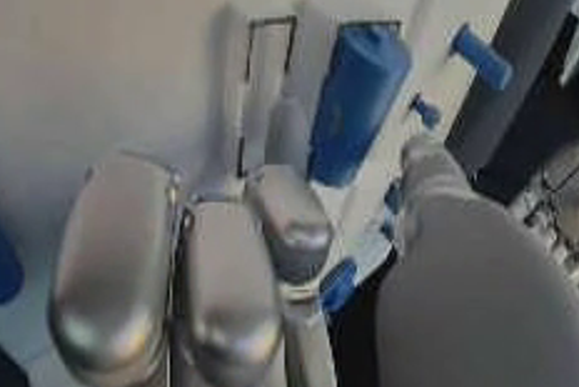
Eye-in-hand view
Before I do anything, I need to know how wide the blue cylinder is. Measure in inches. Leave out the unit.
1.1
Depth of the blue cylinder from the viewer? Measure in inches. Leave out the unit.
5.2
